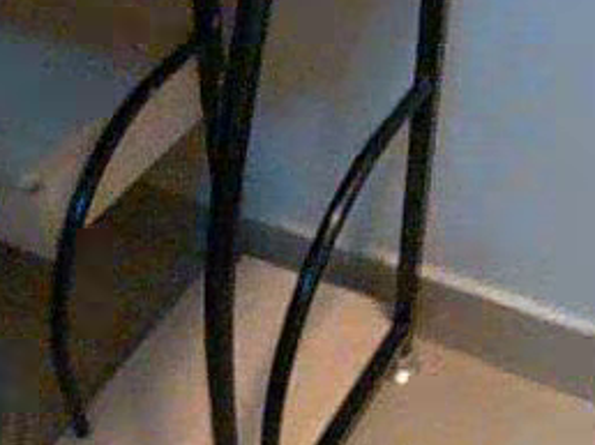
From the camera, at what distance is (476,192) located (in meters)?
0.885

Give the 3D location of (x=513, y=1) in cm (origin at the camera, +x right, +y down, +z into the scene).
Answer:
(17.1, -17.4, 76.0)

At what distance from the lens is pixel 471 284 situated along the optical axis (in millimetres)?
952

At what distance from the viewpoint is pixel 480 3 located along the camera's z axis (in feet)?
2.541

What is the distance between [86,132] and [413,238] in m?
0.334

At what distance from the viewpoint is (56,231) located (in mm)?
730

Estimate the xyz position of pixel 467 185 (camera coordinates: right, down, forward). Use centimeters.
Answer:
(15.9, -3.2, 88.4)

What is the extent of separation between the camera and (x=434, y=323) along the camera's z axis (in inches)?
39.65

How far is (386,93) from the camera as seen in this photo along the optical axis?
0.874m

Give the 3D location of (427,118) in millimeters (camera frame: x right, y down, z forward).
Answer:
(110, -85, 800)

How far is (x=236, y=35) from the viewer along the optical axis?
47.7 cm

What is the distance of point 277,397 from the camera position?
0.697 m

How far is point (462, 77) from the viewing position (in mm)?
821
